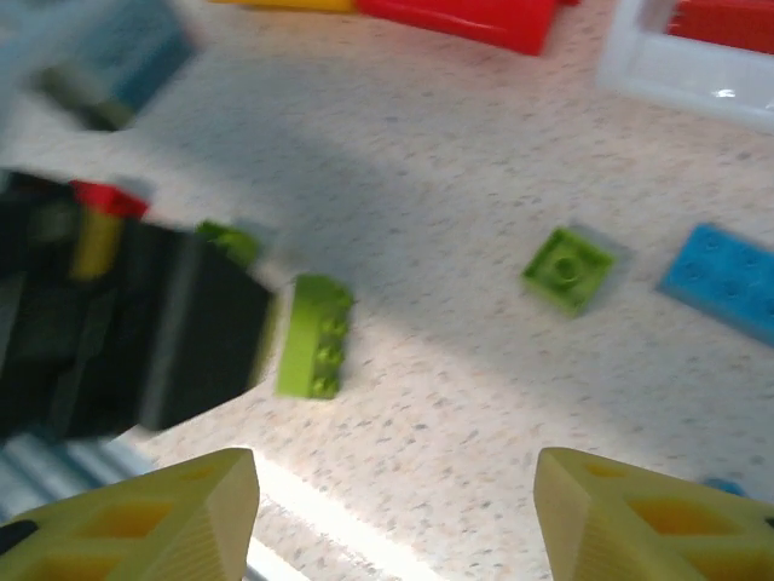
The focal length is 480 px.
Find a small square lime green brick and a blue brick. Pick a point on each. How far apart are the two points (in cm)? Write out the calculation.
Small square lime green brick: at (569, 269), depth ≈ 22.4 cm
Blue brick: at (721, 275), depth ≈ 20.6 cm
Difference across the image ≈ 6.1 cm
Depth difference = 22.4 − 20.6 = 1.8 cm
Straight-line distance = √(difference across the image² + depth difference²) = √(6.1² + 1.8²) = 6.4 cm
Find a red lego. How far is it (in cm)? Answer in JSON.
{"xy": [514, 24], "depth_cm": 24.6}
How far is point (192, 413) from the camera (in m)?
0.141
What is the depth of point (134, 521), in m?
0.071
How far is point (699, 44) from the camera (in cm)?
20.6
